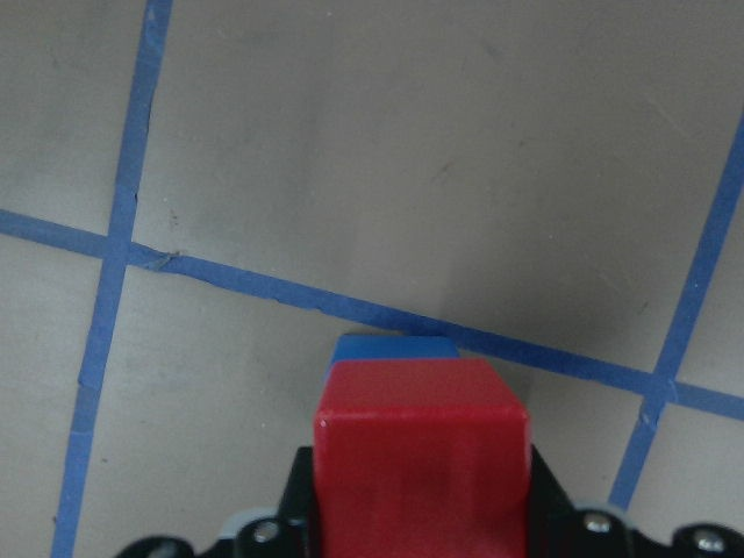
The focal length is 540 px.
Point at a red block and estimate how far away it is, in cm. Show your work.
Position in the image: (422, 441)
Edge pixels: (314, 458), (529, 458)
Apparent span = 529 - 314 = 215 px
Real span: about 5.1 cm
Depth = focal length * real span / apparent span = 540 * 5.1 / 215 = 12.8 cm
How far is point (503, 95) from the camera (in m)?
0.213
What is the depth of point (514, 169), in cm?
21.8
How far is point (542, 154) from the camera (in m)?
0.217
